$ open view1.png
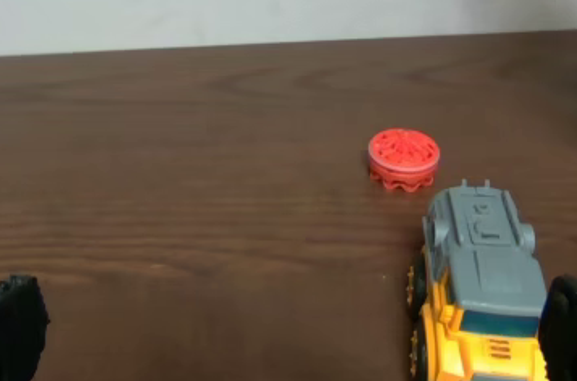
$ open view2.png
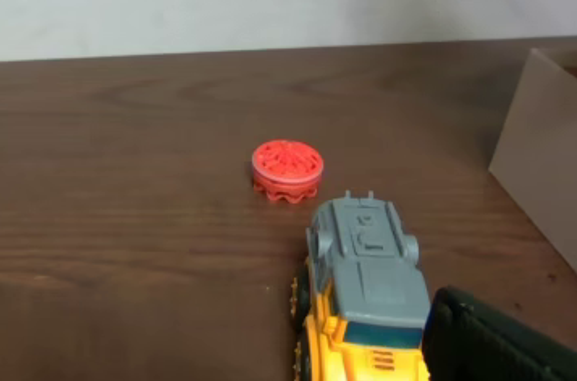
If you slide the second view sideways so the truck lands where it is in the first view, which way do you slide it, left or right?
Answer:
right
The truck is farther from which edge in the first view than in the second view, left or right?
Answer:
left
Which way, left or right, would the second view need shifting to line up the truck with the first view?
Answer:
right
